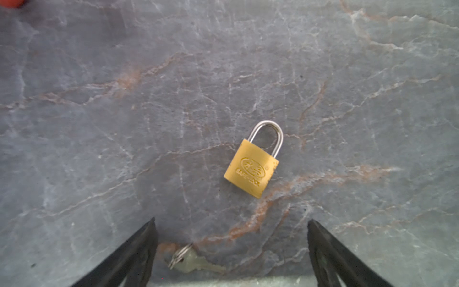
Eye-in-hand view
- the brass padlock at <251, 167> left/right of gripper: Right
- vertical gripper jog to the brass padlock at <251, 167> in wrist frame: Up 3.2 cm
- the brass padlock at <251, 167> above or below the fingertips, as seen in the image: Above
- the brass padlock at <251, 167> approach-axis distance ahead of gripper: 1.4 cm
